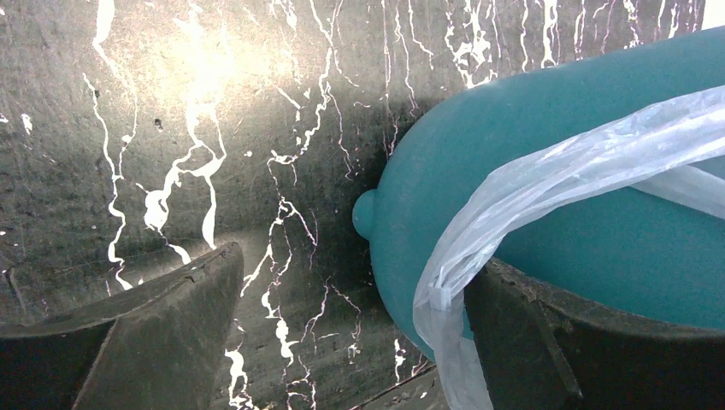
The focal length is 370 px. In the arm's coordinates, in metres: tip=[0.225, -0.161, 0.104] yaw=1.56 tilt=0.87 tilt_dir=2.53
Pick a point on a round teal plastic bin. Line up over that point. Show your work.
Round teal plastic bin: pixel (625, 248)
Spot straight below the gripper: (266, 213)
Error right in the picture ≈ 0.050 m
Error up in the picture ≈ 0.014 m, ignoring height (the point only appears below the landing spot because of the viewpoint)
Picture right, in the arm's axes = (cos(yaw), sin(yaw)) = (cos(1.56), sin(1.56)) = (0.011, 1.000)
Picture up, in the arm's axes = (-sin(yaw), cos(yaw)) = (-1.000, 0.011)
Move = error right × picture right + error up × picture up = 0.050 × (0.011, 1.000) + 0.014 × (-1.000, 0.011) = (-0.013, 0.050) m
New position = tip + move = (0.225, -0.161) + (-0.013, 0.050) = (0.212, -0.111) m
Length of the move = √((-0.013)² + 0.050²) = 0.052 m
Lined up before the move (within 0.02 m)? 0.052 ≥ 0.02, so no
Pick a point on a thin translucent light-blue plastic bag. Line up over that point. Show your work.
Thin translucent light-blue plastic bag: pixel (635, 153)
Spot straight below the gripper: (266, 213)
Error right in the picture ≈ 0.045 m
Error up in the picture ≈ 0.041 m
Picture right, in the arm's axes = (cos(yaw), sin(yaw)) = (cos(1.56), sin(1.56)) = (0.011, 1.000)
Picture up, in the arm's axes = (-sin(yaw), cos(yaw)) = (-1.000, 0.011)
Move = error right × picture right + error up × picture up = 0.045 × (0.011, 1.000) + 0.041 × (-1.000, 0.011) = (-0.041, 0.045) m
New position = tip + move = (0.225, -0.161) + (-0.041, 0.045) = (0.184, -0.116) m
Length of the move = √((-0.041)² + 0.045²) = 0.061 m
Lined up before the move (within 0.02 m)? 0.061 ≥ 0.02, so no
